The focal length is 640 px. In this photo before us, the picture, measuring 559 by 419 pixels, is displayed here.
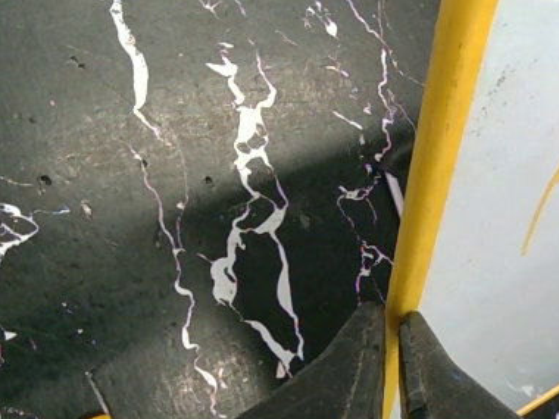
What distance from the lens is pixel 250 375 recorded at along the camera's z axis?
0.961ft

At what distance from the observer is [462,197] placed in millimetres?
116

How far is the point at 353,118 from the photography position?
314mm

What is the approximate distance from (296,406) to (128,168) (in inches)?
8.31

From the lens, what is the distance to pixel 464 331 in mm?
165

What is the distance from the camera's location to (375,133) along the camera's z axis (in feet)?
1.04

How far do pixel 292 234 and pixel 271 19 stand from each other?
10.0 centimetres

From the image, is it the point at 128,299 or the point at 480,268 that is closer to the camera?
the point at 480,268

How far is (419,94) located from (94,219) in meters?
0.17

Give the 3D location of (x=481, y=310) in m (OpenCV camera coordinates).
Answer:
(0.053, 0.027, 0.161)

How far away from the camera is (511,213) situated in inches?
5.12

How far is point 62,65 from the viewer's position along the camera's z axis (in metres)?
0.28

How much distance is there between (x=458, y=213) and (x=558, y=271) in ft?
0.23

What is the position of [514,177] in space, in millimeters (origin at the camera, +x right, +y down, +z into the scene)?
(46, -7, 120)

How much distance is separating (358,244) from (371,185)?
3.0 cm

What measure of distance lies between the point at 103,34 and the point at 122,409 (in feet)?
0.51

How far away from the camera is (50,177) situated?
274 millimetres

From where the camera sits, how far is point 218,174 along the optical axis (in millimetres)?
293

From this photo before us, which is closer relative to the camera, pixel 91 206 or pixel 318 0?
pixel 91 206

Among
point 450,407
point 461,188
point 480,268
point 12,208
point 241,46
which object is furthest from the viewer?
point 241,46

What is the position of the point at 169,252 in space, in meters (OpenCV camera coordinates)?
(-0.045, 0.019, 0.286)

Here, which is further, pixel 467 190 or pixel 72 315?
pixel 72 315

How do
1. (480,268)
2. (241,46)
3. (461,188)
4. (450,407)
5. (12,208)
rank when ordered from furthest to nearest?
(241,46) > (12,208) > (480,268) > (461,188) > (450,407)
